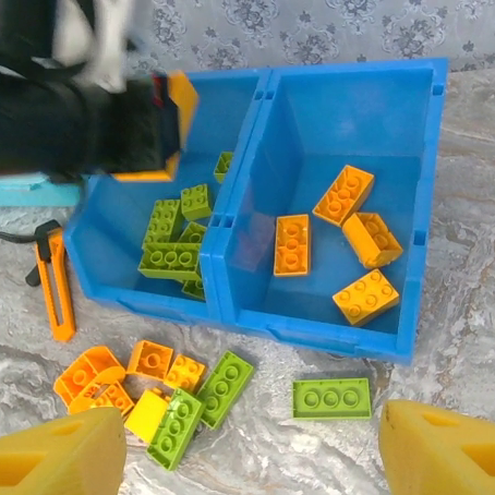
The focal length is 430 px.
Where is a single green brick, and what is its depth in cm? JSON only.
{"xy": [334, 398], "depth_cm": 35.2}
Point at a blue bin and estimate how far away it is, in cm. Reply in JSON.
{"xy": [334, 74], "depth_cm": 37.7}
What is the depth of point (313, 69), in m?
0.385
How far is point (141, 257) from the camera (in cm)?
47.3
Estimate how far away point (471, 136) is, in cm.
43.7
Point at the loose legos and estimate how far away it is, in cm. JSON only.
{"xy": [174, 393], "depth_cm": 38.1}
